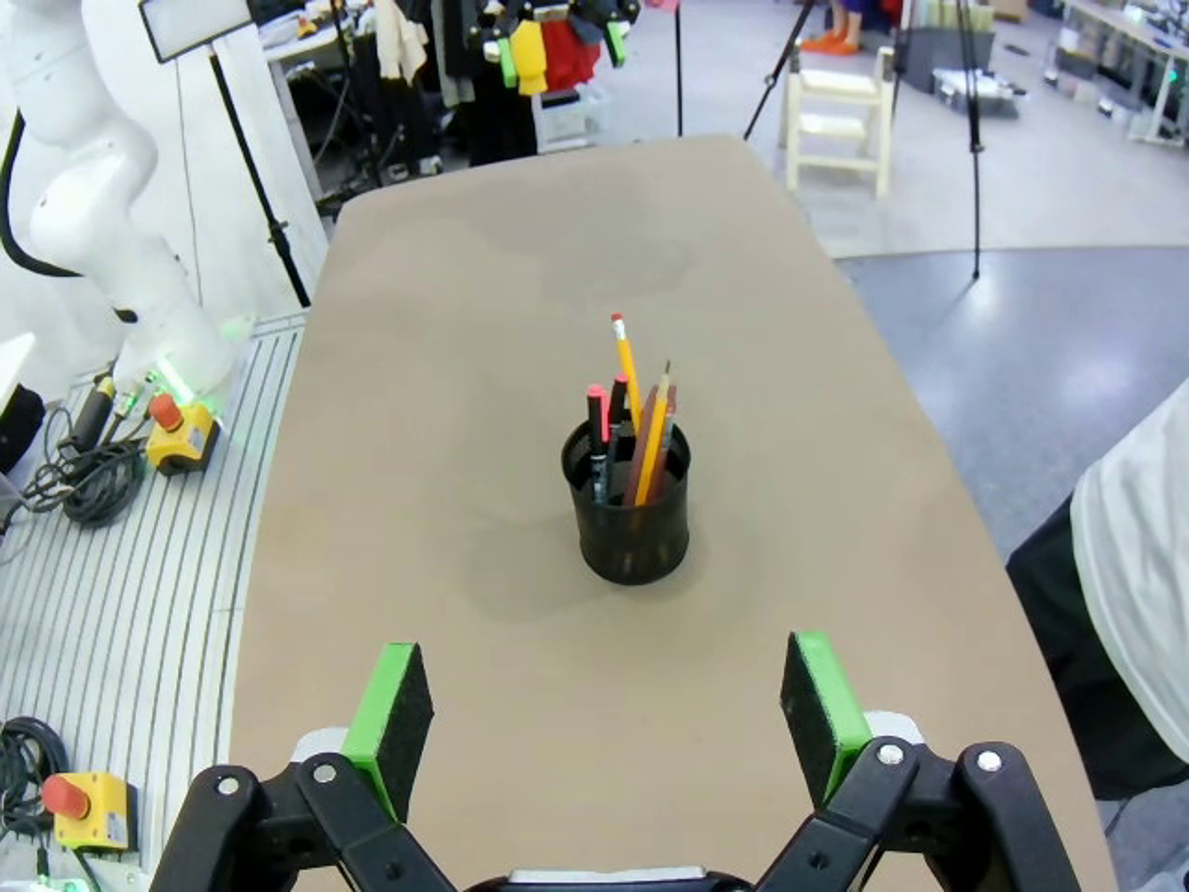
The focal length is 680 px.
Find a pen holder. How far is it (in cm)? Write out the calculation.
Location: (634, 547)
Edge pixels: (623, 584), (626, 437)
Size in pixels = sqrt((626 - 623)^2 + (584 - 437)^2) = 147 px
True size ≈ 10.5 cm
Depth = focal length * true size / size in pixels = 680 * 10.5 / 147 = 48.6 cm
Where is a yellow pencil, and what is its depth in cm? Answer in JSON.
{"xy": [662, 391], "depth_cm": 42.5}
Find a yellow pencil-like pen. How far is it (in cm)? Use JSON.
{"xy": [628, 372], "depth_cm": 42.7}
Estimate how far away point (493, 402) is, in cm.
61.2
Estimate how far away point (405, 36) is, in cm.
160.5
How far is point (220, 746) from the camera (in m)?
0.553
